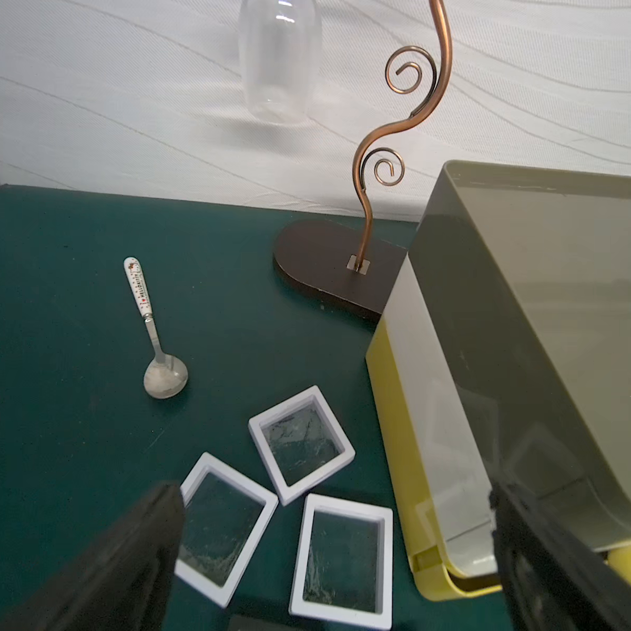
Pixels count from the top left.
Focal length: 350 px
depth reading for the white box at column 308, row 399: 12.8 in
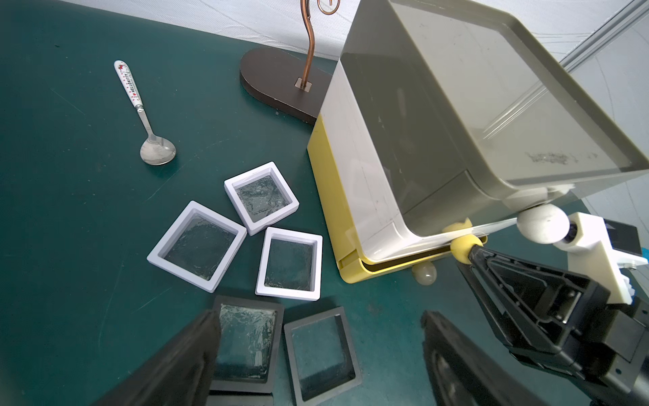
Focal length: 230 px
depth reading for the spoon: 10.6 in
